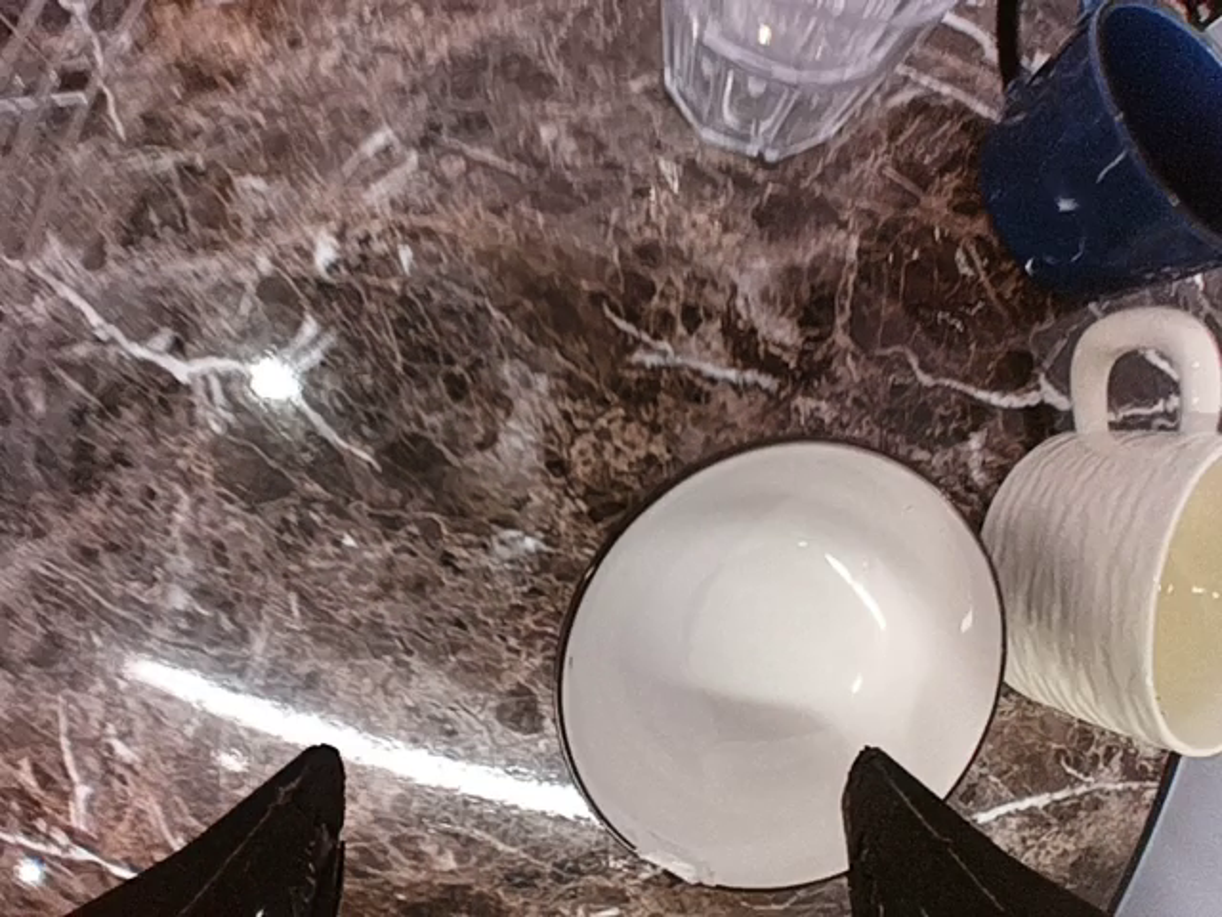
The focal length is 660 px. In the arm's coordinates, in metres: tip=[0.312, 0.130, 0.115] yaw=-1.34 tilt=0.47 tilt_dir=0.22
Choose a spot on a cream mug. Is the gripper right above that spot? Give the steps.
Cream mug: at (1104, 520)
Going straight down, the gripper lands at: (595, 698)
Offset right in the image ≈ 0.137 m
Offset up in the image ≈ 0.036 m
Image right, in the arm's axes = (cos(yaw), sin(yaw)) = (cos(-1.34), sin(-1.34)) = (0.229, -0.973)
Image up, in the arm's axes = (-sin(yaw), cos(yaw)) = (0.973, 0.229)
Move = offset right × image right + offset up × image up = 0.137 × (0.229, -0.973) + 0.036 × (0.973, 0.229) = (0.066, -0.125) m
Target = tip + move = (0.312, 0.130) + (0.066, -0.125) = (0.378, 0.005) m
Distance to move = √(0.066² + (-0.125)²) = 0.141 m
Lined up (within 0.02 m)? 0.141 ≥ 0.02, so no
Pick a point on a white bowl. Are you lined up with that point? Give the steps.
White bowl: at (795, 612)
Going straight down, the gripper lands at: (595, 698)
Offset right in the image ≈ 0.045 m
Offset up in the image ≈ 0.018 m
Image right, in the arm's axes = (cos(yaw), sin(yaw)) = (cos(-1.34), sin(-1.34)) = (0.229, -0.973)
Image up, in the arm's axes = (-sin(yaw), cos(yaw)) = (0.973, 0.229)
Move = offset right × image right + offset up × image up = 0.045 × (0.229, -0.973) + 0.018 × (0.973, 0.229) = (0.028, -0.040) m
Target = tip + move = (0.312, 0.130) + (0.028, -0.040) = (0.340, 0.090) m
Distance to move = √(0.028² + (-0.040)²) = 0.049 m
Lined up (within 0.02 m)? 0.049 ≥ 0.02, so no
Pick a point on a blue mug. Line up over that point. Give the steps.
Blue mug: at (1100, 161)
Going straight down, the gripper lands at: (595, 698)
Offset right in the image ≈ 0.142 m
Offset up in the image ≈ 0.135 m
Image right, in the arm's axes = (cos(yaw), sin(yaw)) = (cos(-1.34), sin(-1.34)) = (0.229, -0.973)
Image up, in the arm's axes = (-sin(yaw), cos(yaw)) = (0.973, 0.229)
Move = offset right × image right + offset up × image up = 0.142 × (0.229, -0.973) + 0.135 × (0.973, 0.229) = (0.164, -0.107) m
Target = tip + move = (0.312, 0.130) + (0.164, -0.107) = (0.476, 0.023) m
Distance to move = √(0.164² + (-0.107)²) = 0.196 m
Lined up before moving (within 0.02 m)? 0.196 ≥ 0.02, so no
